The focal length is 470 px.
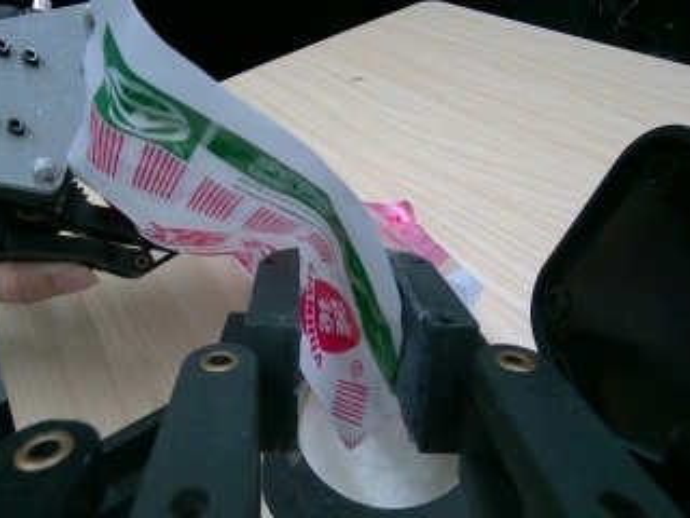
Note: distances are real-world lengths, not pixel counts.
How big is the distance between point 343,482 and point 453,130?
0.334 m

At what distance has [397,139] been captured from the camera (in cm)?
40.1

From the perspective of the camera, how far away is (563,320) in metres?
0.147

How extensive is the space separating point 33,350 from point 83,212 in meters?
0.155

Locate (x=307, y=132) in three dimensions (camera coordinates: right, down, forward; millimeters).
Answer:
(-34, -113, 418)

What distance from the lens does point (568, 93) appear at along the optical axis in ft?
1.430

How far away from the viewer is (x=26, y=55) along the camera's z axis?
0.115 m

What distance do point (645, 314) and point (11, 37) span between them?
173mm

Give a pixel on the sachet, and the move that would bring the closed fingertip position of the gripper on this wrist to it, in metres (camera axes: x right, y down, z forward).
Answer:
(233,195), offset (-0.025, -0.022, -0.003)

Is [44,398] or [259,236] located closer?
[259,236]

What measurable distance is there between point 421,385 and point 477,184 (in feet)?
0.968

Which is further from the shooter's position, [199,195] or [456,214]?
[456,214]

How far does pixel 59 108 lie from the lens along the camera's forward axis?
11.9 centimetres

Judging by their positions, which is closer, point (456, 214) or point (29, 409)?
point (29, 409)

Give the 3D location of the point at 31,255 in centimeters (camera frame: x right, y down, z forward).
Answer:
(-11.8, -0.1, 16.6)

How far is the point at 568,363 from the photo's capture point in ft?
0.471

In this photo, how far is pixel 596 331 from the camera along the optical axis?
0.435 feet

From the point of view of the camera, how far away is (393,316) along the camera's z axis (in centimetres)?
8.7
